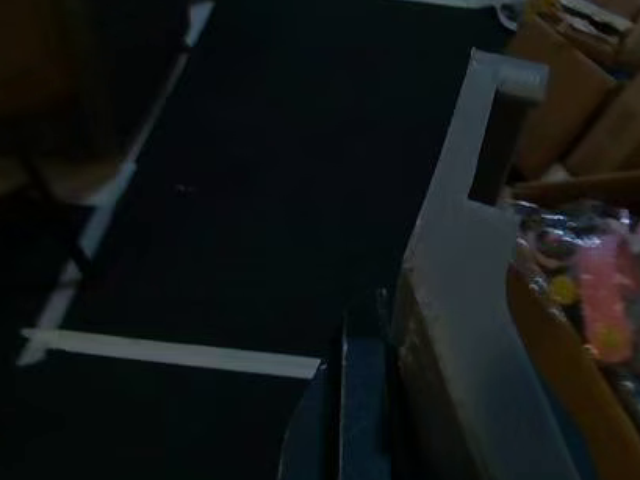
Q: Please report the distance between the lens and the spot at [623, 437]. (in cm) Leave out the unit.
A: 57.8
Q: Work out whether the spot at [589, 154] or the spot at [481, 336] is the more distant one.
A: spot at [589, 154]
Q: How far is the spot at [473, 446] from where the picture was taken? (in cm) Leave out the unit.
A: 6.5
